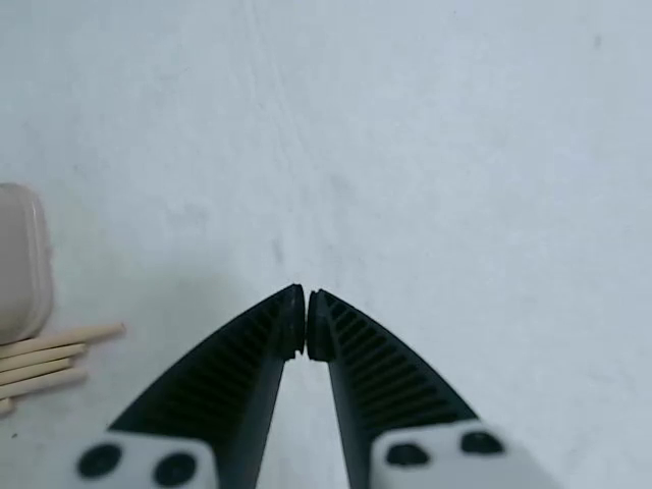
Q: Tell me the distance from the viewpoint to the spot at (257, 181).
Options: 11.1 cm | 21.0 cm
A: 21.0 cm
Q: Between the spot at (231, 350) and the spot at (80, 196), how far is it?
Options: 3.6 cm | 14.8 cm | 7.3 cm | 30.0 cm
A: 14.8 cm
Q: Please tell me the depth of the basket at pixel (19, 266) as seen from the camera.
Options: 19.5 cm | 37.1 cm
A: 19.5 cm
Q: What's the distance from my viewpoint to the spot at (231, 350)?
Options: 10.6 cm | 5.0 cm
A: 10.6 cm
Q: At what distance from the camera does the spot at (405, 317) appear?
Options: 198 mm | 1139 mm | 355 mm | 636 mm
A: 198 mm
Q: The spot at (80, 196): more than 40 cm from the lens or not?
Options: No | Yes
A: No
